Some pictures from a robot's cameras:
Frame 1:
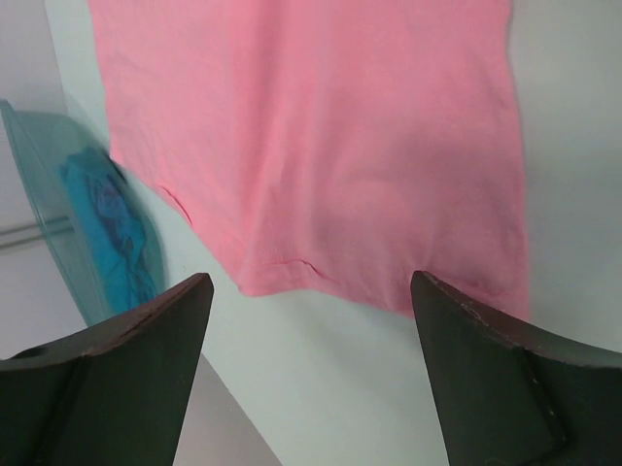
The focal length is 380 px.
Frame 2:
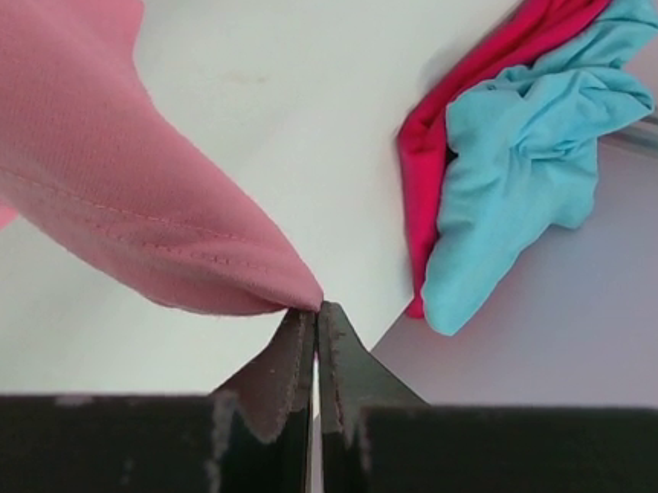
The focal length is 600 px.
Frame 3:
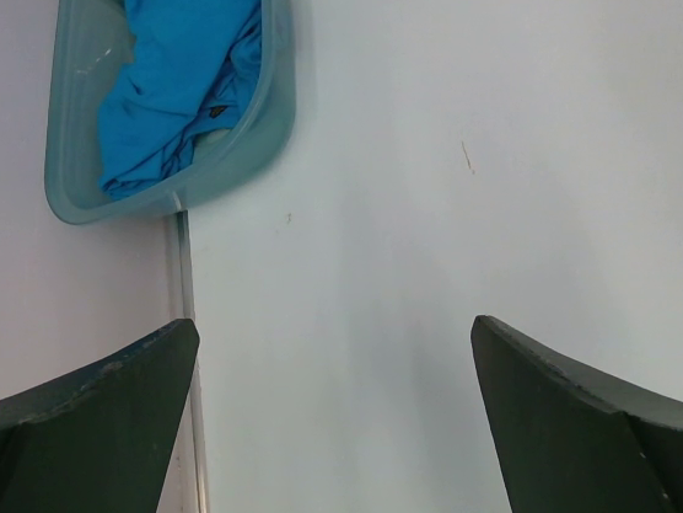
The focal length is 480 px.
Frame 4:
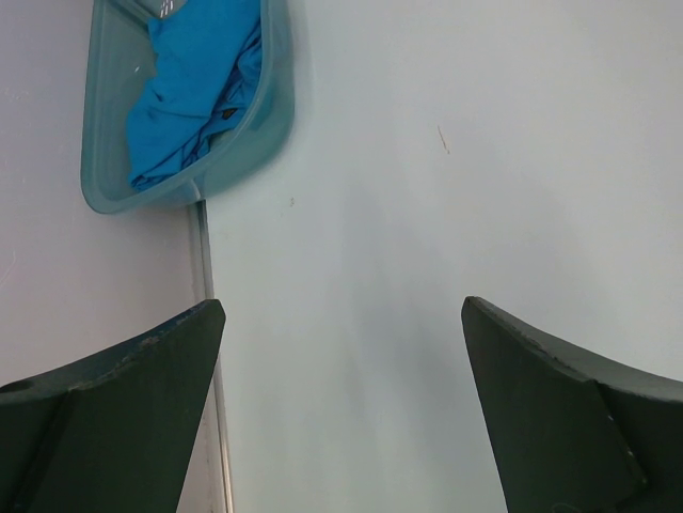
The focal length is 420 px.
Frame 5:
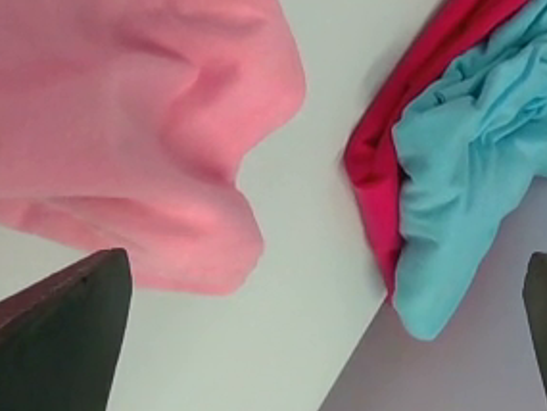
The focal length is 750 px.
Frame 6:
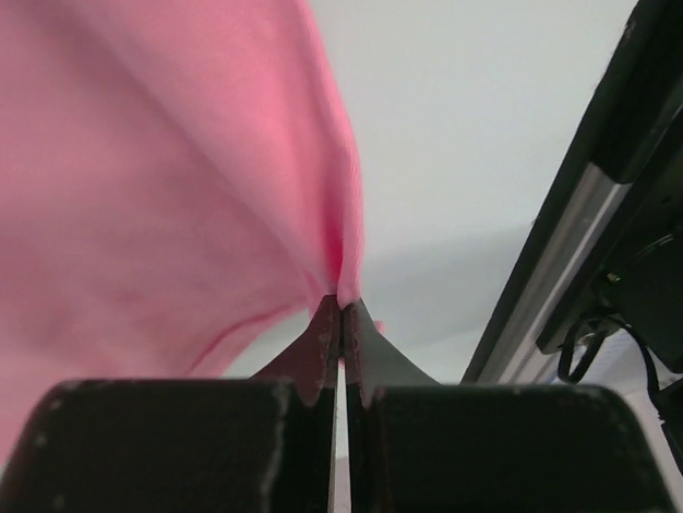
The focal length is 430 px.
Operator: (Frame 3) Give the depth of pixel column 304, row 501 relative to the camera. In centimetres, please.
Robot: Looking through the camera, pixel column 304, row 501 is about 30.5 centimetres away.
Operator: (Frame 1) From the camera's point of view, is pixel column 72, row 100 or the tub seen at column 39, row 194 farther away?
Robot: Between pixel column 72, row 100 and the tub seen at column 39, row 194, the one that lies farther from the camera is the tub seen at column 39, row 194.
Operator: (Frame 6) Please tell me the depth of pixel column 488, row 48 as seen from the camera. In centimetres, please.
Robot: The camera is separated from pixel column 488, row 48 by 13.9 centimetres.
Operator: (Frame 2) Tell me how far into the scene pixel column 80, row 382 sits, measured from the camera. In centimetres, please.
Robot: Pixel column 80, row 382 appears at a camera distance of 26.1 centimetres.
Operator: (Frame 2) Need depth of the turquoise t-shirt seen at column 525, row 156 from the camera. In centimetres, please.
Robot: The depth of the turquoise t-shirt seen at column 525, row 156 is 39.4 centimetres.
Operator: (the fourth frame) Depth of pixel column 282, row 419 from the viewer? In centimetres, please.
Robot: The camera is separated from pixel column 282, row 419 by 32.5 centimetres.
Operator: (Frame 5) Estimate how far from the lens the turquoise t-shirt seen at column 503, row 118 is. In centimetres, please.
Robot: The distance between the lens and the turquoise t-shirt seen at column 503, row 118 is 43.0 centimetres.
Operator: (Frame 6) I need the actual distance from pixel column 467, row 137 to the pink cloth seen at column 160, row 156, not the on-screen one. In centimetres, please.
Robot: The straight-line distance between pixel column 467, row 137 and the pink cloth seen at column 160, row 156 is 11.1 centimetres.
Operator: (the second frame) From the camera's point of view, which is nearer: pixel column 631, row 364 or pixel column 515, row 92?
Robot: Checking pixel column 631, row 364 against pixel column 515, row 92, the one with less depth is pixel column 515, row 92.
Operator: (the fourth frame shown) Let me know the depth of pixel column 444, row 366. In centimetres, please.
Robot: Relative to the camera, pixel column 444, row 366 sits at a depth of 27.0 centimetres.
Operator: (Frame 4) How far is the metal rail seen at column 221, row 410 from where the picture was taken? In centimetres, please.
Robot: The camera is separated from the metal rail seen at column 221, row 410 by 37.0 centimetres.
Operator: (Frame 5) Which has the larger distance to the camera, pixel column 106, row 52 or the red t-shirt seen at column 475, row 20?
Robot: When pixel column 106, row 52 and the red t-shirt seen at column 475, row 20 are compared by camera distance, the farther is the red t-shirt seen at column 475, row 20.
